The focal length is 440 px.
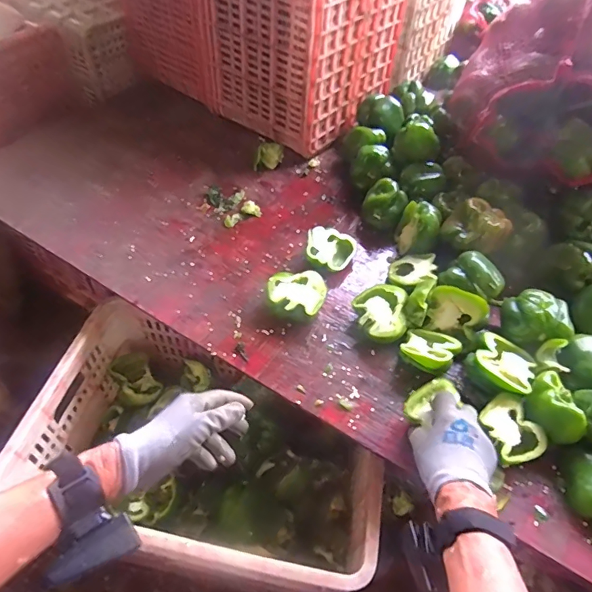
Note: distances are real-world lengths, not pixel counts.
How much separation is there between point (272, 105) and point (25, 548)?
0.879m

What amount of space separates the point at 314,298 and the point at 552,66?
55.3cm

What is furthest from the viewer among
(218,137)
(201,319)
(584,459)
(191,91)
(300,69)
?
(191,91)

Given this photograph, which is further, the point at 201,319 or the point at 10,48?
the point at 10,48

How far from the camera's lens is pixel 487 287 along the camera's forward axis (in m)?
0.666

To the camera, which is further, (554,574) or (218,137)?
(218,137)

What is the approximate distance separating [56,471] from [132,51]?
1.252m

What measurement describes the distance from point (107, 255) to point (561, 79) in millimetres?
804

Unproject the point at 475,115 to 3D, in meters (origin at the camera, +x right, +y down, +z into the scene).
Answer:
(0.321, -0.322, 0.791)

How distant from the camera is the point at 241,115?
1.027 m

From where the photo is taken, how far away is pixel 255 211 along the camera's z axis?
85.7 cm

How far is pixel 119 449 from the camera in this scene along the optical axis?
0.385 metres

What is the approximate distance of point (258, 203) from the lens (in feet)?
2.880

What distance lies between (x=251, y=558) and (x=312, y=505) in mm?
203

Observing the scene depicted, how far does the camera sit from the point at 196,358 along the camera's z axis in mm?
856

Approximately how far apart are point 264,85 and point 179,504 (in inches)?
32.92

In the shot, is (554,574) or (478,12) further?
(478,12)

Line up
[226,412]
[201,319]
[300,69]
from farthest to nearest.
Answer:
[300,69] → [201,319] → [226,412]

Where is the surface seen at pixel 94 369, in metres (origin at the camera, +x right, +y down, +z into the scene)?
(-0.352, 0.129, 0.772)

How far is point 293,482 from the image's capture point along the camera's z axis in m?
0.726

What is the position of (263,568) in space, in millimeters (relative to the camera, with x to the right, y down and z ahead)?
(-39, 329, 535)

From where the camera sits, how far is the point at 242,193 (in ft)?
2.939

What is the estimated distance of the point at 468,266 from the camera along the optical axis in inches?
26.59
